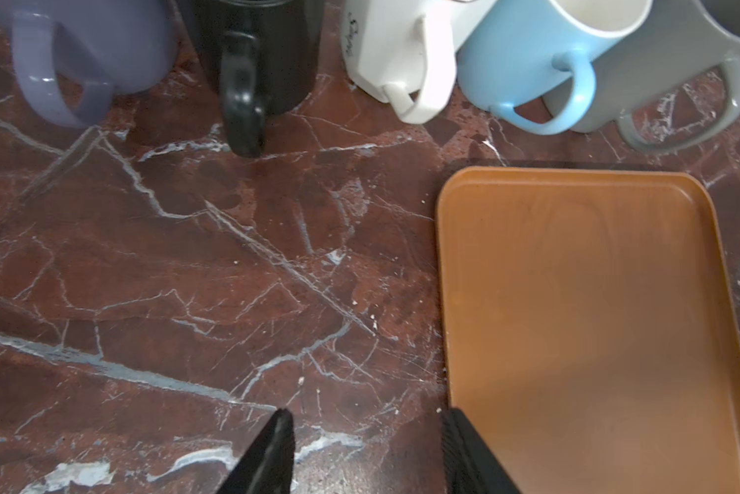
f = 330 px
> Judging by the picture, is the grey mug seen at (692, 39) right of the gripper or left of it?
Right
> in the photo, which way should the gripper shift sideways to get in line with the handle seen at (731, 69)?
Right
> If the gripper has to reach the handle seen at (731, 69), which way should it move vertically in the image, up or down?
Up
